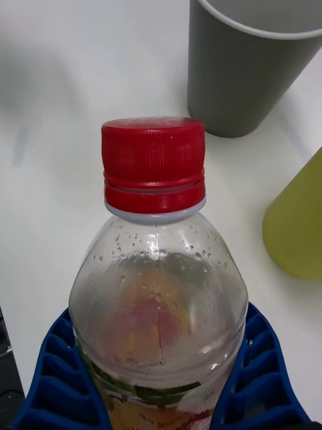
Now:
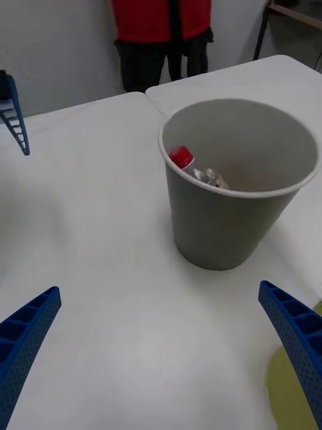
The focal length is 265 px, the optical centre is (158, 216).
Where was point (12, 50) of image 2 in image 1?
out of view
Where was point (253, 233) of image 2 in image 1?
[272, 92]
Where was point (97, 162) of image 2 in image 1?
[102, 22]
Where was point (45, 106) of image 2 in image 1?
out of view
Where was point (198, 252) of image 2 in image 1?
[213, 117]
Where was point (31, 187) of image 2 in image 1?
[33, 51]
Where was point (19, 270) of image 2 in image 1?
[39, 136]
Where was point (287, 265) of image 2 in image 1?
[294, 135]
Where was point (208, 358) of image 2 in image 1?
[217, 209]
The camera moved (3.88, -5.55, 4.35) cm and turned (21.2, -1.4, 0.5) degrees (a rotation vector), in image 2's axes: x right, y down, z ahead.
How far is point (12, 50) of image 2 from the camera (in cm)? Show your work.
Match in image 1: out of view, so can't triangulate
Depth by eye ≈ 113.8 cm
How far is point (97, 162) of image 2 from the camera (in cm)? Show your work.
Match in image 1: (102, 22)
Lens distortion: too large to triangulate
Depth by eye ≈ 65.1 cm
